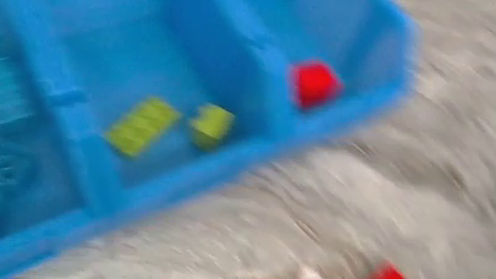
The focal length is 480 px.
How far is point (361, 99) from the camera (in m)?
0.454
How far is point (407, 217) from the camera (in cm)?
46.0
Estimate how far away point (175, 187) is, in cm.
36.9
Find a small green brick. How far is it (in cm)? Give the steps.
Location: (213, 125)
Opposite edges: (197, 144), (221, 109)
Size in the image = sqrt((221 - 197)^2 + (144 - 109)^2) = 42 px
True size: about 3.9 cm
Depth = focal length * true size / size in the image = 480 * 3.9 / 42 = 44.6 cm
